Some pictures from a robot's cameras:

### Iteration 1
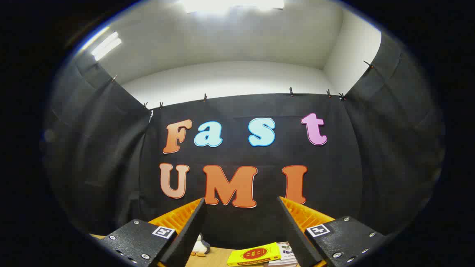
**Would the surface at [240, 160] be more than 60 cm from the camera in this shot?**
Yes

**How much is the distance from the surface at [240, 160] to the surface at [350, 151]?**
Roughly 79.8 cm

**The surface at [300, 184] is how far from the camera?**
Roughly 69.3 cm


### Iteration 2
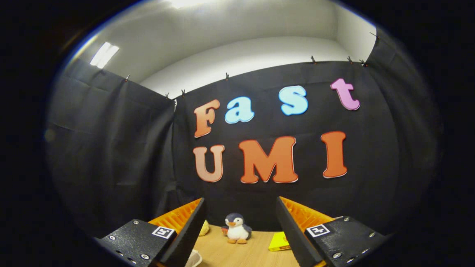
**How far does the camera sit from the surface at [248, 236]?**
Roughly 51.7 cm


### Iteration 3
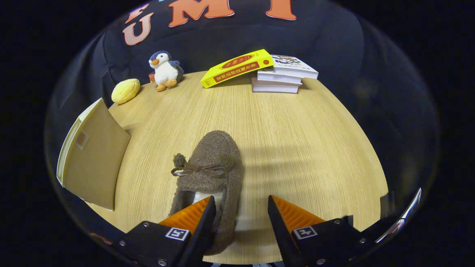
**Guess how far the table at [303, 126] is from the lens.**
Roughly 29.8 cm

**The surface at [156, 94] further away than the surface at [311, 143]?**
Yes

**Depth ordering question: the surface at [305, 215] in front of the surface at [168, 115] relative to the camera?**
Yes

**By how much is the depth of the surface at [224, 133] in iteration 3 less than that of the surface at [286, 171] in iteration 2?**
50.2 cm

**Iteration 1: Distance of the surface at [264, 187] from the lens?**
Roughly 74.2 cm

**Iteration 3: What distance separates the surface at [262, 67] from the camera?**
Roughly 37.2 cm

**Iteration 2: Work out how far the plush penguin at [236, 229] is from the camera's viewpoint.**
Roughly 53.3 cm

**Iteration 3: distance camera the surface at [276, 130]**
Roughly 29.0 cm

